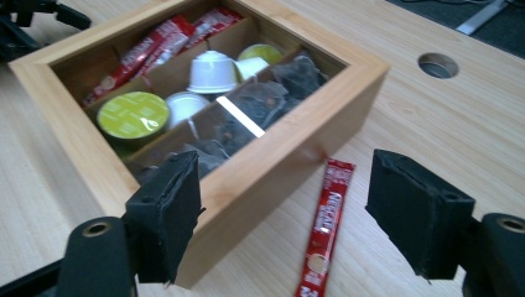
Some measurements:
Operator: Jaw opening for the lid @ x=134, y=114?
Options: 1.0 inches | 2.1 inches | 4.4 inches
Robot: 2.1 inches
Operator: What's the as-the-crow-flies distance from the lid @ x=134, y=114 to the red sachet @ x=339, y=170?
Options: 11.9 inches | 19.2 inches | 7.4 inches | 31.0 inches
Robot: 7.4 inches
